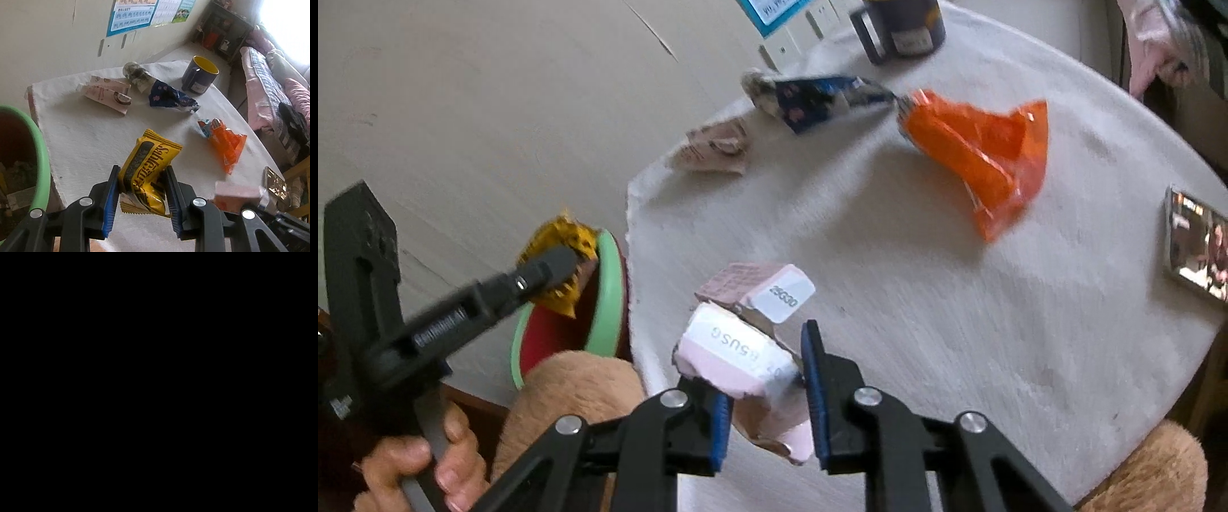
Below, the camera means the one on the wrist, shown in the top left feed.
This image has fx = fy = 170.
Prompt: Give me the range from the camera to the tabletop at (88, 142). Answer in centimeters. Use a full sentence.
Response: The tabletop at (88, 142) lies at roughly 25.9cm from the camera.

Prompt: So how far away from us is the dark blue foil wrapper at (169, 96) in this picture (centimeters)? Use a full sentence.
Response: Looking through the camera, the dark blue foil wrapper at (169, 96) is about 35.8cm away.

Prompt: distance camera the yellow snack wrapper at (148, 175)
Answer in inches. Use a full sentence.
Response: The camera sees the yellow snack wrapper at (148, 175) at a depth of 4.0in.

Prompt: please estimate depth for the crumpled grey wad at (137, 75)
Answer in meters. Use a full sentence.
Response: The camera sees the crumpled grey wad at (137, 75) at a depth of 0.366m.

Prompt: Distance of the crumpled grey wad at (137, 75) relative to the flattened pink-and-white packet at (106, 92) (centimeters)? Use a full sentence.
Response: A straight line from the flattened pink-and-white packet at (106, 92) to the crumpled grey wad at (137, 75) would be 9.8cm long.

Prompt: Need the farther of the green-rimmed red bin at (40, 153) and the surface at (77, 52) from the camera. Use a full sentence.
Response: As for the green-rimmed red bin at (40, 153) and the surface at (77, 52), the farther away is the surface at (77, 52).

